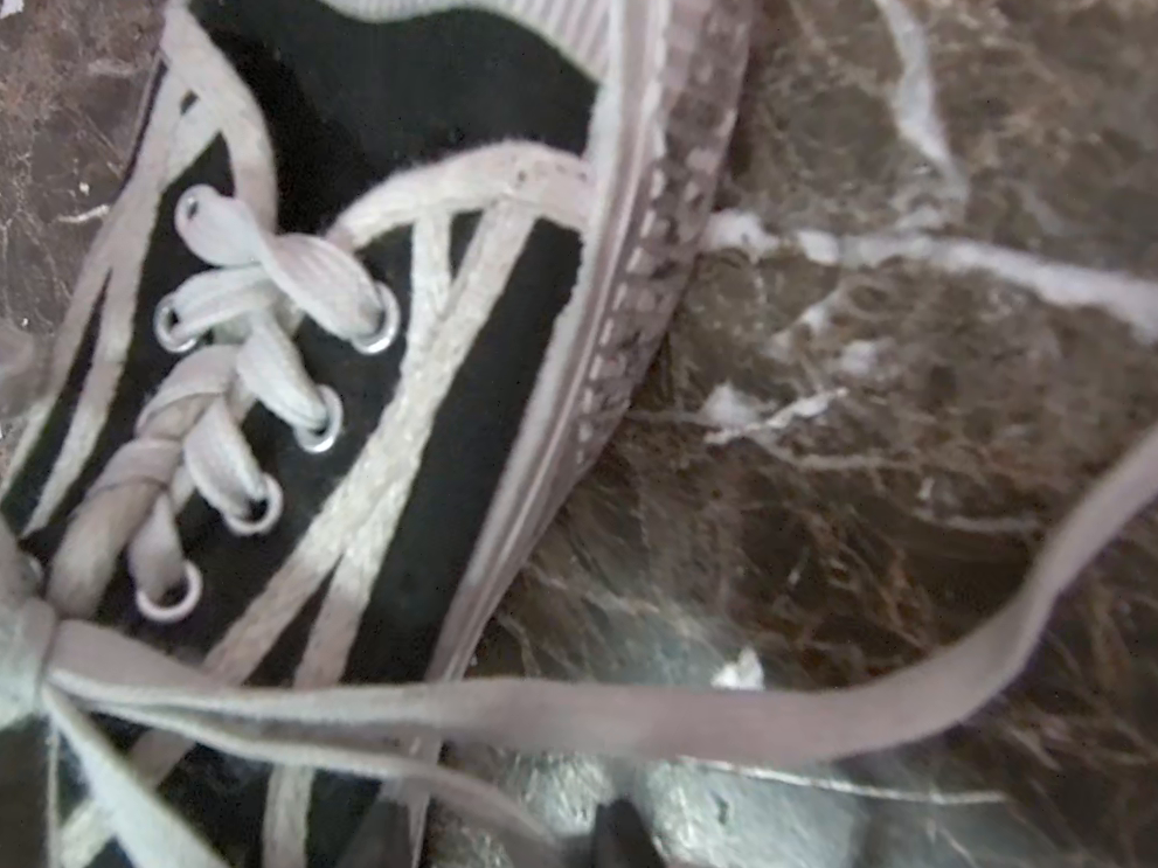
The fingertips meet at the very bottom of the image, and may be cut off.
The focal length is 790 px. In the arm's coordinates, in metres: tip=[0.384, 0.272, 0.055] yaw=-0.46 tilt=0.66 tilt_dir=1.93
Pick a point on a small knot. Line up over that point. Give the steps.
Small knot: pixel (23, 661)
Where the gripper would land: (621, 711)
Gap right in the picture ~ -0.047 m
Gap up in the picture ~ 0.021 m
Picture right, in the arm's axes = (cos(yaw), sin(yaw)) = (cos(-0.46), sin(-0.46)) = (0.896, -0.444)
Picture up, in the arm's axes = (-sin(yaw), cos(yaw)) = (0.444, 0.896)
Move = gap right * picture right + gap up * picture up = -0.047 * (0.896, -0.444) + 0.021 * (0.444, 0.896) = (-0.033, 0.040) m
Goal = tip + move = (0.384, 0.272) + (-0.033, 0.040) = (0.351, 0.312) m
Distance to move = sqrt((-0.033)**2 + 0.040**2) = 0.052 m
Lined up to begin with (within 0.02 m)? 0.052 >= 0.02, so no
